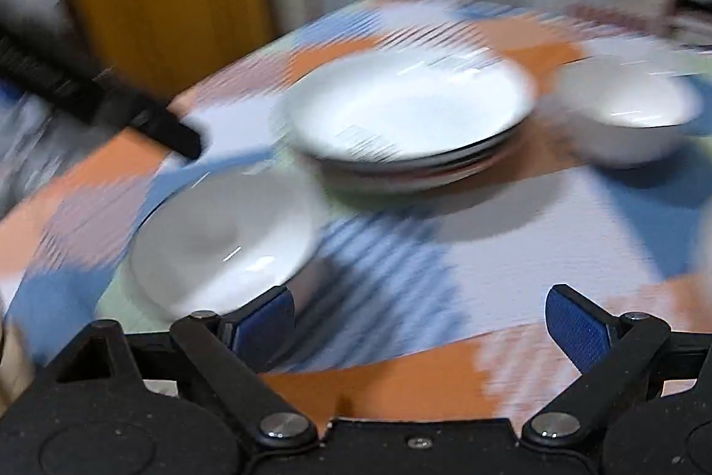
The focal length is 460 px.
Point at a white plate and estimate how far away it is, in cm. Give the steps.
Pixel: (397, 105)
Edge pixels: (284, 108), (534, 101)
Size in pixels = sqrt((534 - 284)^2 + (108 - 101)^2) = 250 px
Real size ≈ 20.3 cm
Distance = focal length * real size / size in pixels = 460 * 20.3 / 250 = 37.4 cm
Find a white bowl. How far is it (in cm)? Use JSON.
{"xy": [602, 88], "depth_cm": 38.3}
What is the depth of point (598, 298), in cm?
25.6
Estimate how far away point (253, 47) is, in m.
0.807
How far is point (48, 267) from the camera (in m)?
0.297
